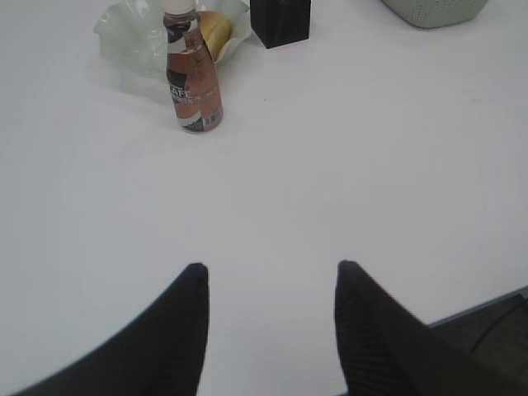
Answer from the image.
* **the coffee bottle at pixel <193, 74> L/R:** left
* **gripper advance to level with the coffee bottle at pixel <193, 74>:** 35.5 centimetres
